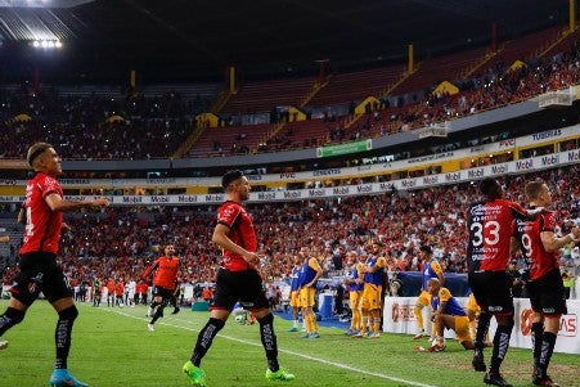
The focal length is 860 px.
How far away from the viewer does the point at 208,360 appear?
12.9 m

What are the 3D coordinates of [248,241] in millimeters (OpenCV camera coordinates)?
(-463, 536, 9617)

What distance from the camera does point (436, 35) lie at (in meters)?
64.0

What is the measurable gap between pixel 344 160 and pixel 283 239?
8798 millimetres

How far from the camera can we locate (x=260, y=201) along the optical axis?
223ft

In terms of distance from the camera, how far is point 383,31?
2482 inches

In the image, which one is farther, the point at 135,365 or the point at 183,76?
the point at 183,76

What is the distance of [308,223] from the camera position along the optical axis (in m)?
62.5

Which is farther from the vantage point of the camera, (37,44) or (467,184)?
(37,44)

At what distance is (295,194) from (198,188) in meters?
10.5

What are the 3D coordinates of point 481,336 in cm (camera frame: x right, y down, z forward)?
(225, 168, 1006)

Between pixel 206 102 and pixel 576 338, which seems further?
pixel 206 102

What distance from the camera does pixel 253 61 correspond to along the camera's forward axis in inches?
2920

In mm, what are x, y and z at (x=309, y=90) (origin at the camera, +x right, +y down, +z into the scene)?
(1641, -8753, 72929)

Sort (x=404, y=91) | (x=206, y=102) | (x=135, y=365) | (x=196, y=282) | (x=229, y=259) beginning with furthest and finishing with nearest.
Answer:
1. (x=206, y=102)
2. (x=404, y=91)
3. (x=196, y=282)
4. (x=135, y=365)
5. (x=229, y=259)

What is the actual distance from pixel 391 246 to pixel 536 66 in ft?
48.3

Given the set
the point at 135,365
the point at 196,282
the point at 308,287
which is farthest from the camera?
the point at 196,282

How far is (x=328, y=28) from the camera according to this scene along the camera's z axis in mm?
62880

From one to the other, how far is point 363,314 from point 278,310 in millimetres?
21940

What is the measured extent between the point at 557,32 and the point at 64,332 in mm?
53109

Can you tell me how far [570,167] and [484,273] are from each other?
1584 inches

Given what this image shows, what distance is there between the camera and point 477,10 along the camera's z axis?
5798 cm

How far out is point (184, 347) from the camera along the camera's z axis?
15.9 m
